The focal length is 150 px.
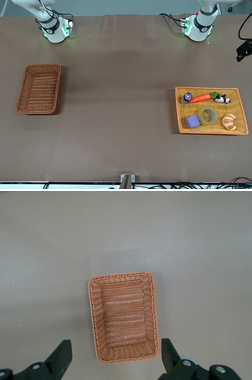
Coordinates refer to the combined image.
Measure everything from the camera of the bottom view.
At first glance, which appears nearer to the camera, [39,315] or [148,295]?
[148,295]

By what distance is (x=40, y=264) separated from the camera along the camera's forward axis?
0.608 m

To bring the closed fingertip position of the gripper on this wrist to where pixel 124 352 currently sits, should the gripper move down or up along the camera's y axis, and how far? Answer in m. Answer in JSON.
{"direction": "down", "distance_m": 0.202}

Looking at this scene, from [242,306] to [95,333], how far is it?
612 mm

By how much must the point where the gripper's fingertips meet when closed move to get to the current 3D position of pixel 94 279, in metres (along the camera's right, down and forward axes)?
(-0.110, -0.083, 0.400)

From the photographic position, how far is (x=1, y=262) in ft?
1.984

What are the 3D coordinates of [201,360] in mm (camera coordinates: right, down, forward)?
(320, 320, 648)

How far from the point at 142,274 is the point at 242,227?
17.95 inches

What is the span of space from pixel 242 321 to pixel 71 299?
721 mm

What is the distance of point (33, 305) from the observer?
62.0 centimetres

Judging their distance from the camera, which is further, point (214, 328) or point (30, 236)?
point (214, 328)

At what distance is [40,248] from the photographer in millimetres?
603

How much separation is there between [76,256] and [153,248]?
307 mm

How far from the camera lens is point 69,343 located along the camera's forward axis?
0.472ft

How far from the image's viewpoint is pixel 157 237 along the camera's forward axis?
606 mm

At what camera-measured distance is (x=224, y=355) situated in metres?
0.649

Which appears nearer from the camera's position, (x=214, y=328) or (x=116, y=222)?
(x=116, y=222)

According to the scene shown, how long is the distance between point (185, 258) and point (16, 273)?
2.258 feet

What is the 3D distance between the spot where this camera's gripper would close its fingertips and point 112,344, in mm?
502

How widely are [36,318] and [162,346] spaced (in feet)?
2.085

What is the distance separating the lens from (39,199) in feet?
1.927

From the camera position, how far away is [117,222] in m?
0.599

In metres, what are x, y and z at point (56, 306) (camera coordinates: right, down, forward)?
(-0.290, 0.082, 0.622)

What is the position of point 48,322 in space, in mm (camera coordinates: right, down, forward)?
(-326, 151, 626)

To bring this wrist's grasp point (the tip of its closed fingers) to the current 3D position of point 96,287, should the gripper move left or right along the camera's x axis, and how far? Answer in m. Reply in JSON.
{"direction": "left", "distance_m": 0.108}
